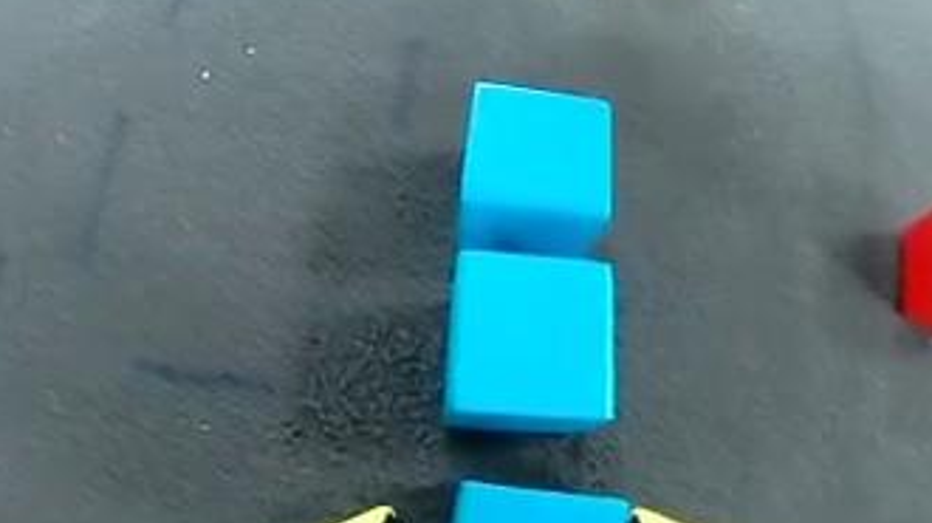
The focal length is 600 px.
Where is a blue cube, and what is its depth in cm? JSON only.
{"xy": [535, 193], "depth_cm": 11.8}
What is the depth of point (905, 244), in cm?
16.1
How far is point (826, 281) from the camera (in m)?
0.155
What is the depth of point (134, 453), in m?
0.116
